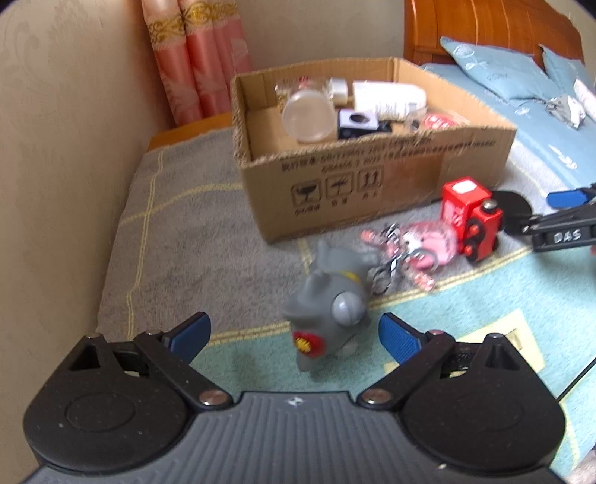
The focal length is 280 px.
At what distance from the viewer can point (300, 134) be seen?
0.259 meters

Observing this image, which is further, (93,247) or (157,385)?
(93,247)

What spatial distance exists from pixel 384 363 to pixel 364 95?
0.884ft

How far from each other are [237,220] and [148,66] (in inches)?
17.54

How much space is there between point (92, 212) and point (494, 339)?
0.330 metres

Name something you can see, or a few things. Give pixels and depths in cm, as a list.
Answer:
- red toy train [471,219]: 16.6 cm
- beige wall [67,167]: 19.3 cm
- pink keychain [420,237]: 17.6 cm
- box [372,186]: 19.6 cm

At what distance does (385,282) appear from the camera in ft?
0.602

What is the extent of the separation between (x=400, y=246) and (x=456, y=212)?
0.182 ft

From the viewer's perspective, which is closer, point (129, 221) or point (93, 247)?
point (93, 247)

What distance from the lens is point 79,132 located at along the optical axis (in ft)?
0.693

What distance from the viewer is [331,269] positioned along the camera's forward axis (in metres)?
0.161

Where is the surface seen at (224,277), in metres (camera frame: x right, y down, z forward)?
(-0.053, 0.020, 0.203)

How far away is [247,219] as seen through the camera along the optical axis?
0.777 feet

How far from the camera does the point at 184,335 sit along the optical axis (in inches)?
4.24

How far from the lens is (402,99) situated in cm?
26.3

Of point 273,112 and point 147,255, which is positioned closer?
point 147,255

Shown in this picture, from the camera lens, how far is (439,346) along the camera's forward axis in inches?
3.23

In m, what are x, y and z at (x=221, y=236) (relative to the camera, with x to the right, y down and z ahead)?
(-0.061, -0.011, 0.227)
